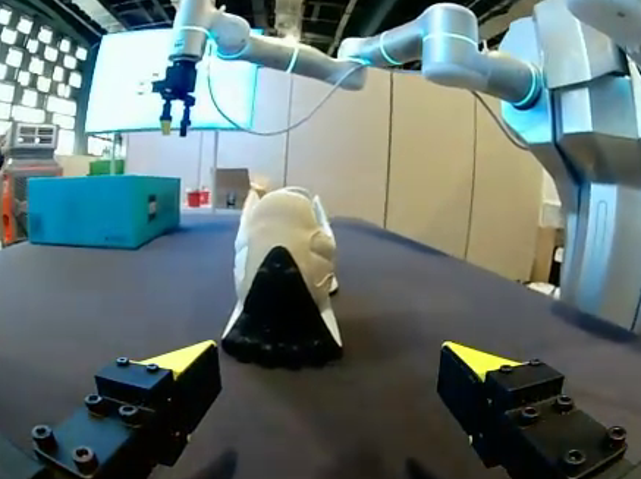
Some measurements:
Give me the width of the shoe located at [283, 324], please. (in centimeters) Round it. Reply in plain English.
The physical width of the shoe located at [283, 324] comes out to 7 cm.
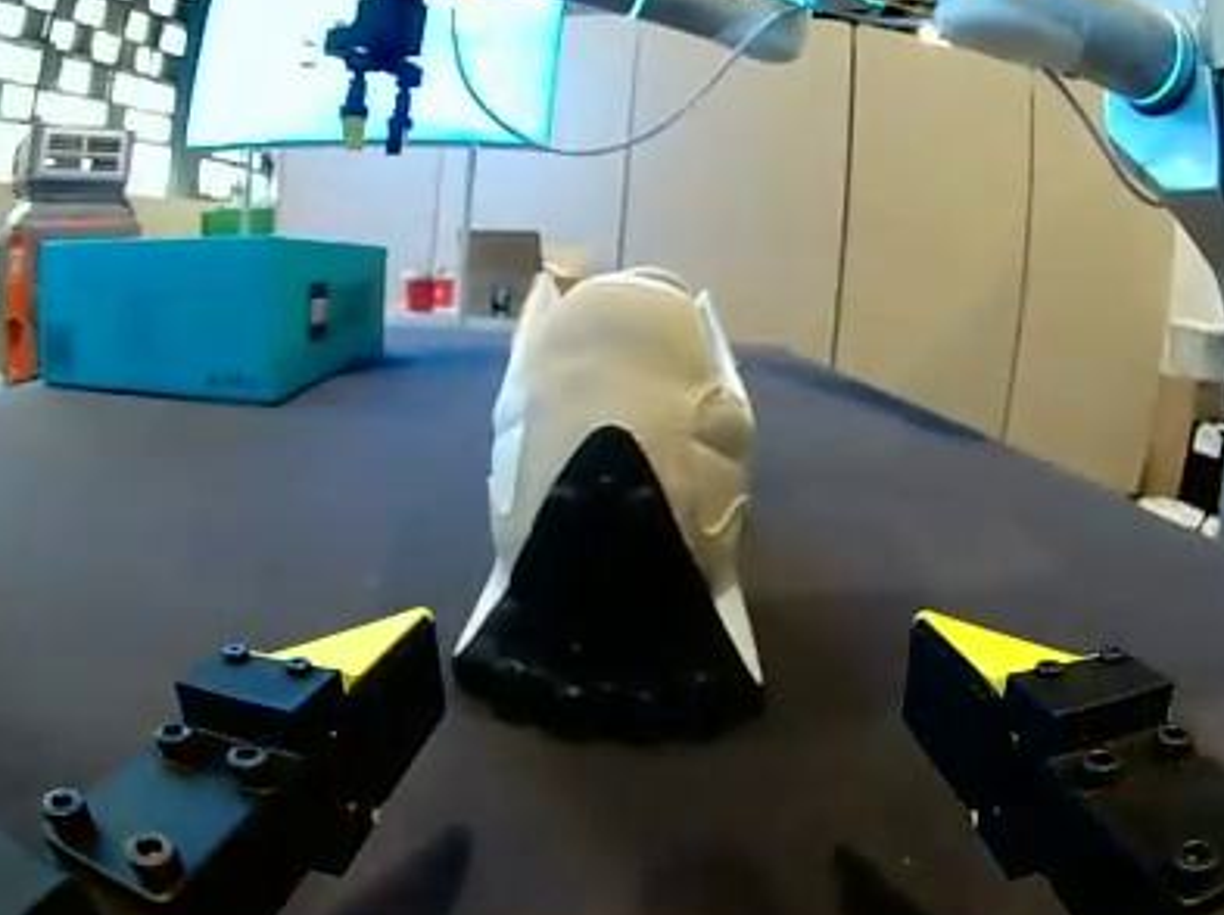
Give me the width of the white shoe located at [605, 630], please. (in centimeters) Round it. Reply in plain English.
The physical width of the white shoe located at [605, 630] comes out to 7 cm.
